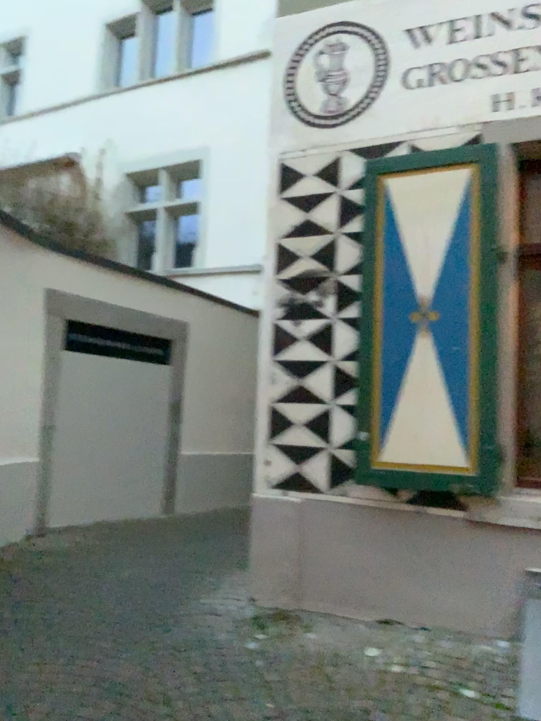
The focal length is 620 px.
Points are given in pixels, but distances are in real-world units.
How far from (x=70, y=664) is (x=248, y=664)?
819 millimetres

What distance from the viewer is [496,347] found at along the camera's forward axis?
3.29 meters

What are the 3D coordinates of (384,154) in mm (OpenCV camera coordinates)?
(686, -1242, 3702)

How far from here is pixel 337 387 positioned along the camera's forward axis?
12.3ft

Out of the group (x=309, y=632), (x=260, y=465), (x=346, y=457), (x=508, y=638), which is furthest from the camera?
(x=260, y=465)

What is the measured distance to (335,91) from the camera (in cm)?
393

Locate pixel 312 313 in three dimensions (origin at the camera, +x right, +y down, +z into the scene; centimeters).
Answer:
(26, -30, 386)

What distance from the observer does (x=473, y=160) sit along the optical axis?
11.3 feet

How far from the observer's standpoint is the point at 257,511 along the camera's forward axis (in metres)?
3.83

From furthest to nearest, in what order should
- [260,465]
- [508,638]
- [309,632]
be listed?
[260,465], [309,632], [508,638]

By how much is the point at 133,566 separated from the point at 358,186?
296cm

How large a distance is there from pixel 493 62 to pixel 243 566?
366cm

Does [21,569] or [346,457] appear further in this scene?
[21,569]

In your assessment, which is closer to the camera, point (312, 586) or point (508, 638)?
point (508, 638)

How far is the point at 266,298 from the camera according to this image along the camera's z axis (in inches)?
159

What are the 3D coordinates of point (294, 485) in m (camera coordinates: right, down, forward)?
(0.15, 0.78, 3.83)

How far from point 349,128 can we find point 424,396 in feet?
5.75

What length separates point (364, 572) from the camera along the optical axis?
11.7ft

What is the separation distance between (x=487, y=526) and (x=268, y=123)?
2.89 meters

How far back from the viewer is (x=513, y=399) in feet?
10.8

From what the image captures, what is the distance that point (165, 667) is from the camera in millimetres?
2848

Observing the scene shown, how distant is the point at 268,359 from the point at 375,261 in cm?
93
